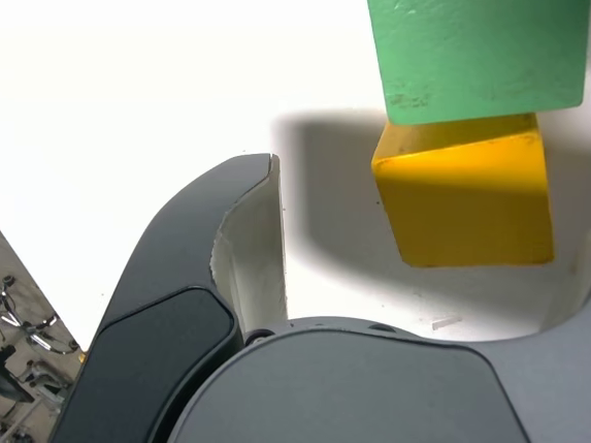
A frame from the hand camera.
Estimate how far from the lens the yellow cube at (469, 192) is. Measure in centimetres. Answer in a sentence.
The distance from the camera to the yellow cube at (469, 192) is 10.3 cm.
